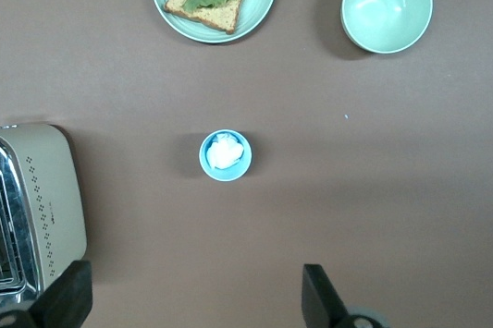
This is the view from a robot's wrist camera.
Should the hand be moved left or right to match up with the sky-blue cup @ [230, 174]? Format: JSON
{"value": "right"}

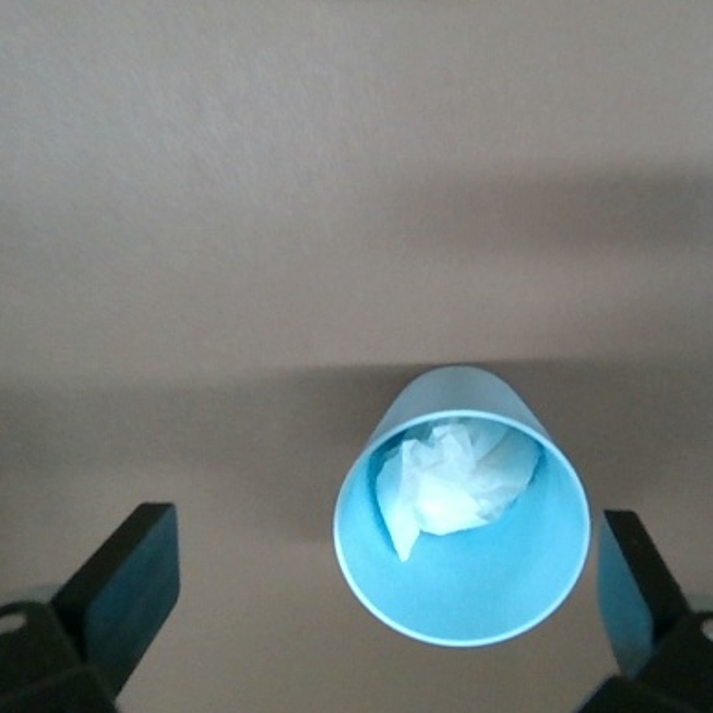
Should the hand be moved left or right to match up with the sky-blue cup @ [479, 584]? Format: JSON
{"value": "right"}

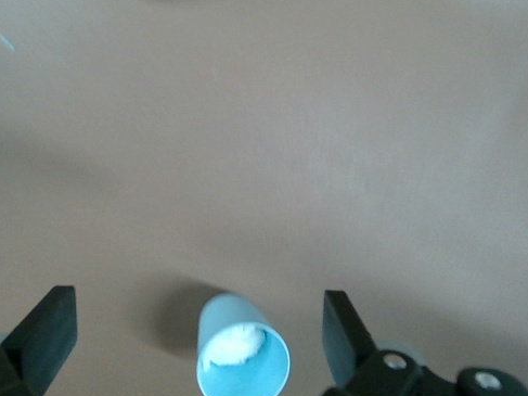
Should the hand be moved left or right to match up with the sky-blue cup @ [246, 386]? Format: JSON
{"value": "right"}

